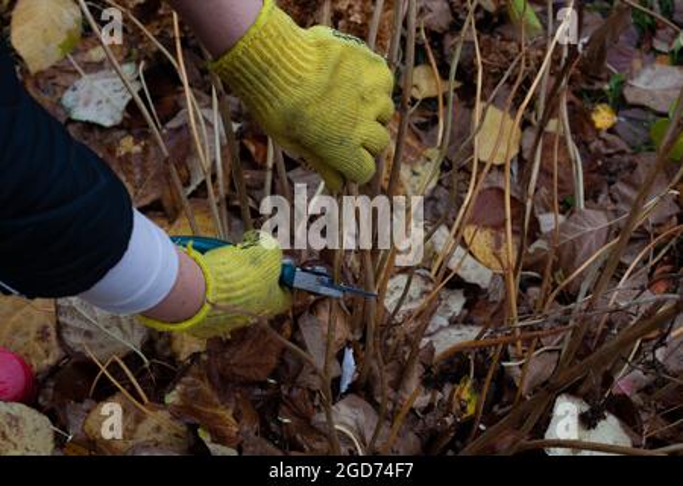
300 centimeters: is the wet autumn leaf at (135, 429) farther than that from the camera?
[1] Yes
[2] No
2
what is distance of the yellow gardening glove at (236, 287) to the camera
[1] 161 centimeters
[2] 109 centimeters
2
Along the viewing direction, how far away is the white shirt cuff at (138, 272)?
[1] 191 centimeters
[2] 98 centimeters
2
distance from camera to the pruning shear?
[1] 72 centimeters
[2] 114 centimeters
2
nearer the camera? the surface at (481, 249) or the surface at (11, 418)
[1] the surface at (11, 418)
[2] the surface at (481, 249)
1
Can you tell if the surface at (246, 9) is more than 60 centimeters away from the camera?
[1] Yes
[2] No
1
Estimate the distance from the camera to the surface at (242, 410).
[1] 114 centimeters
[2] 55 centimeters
1
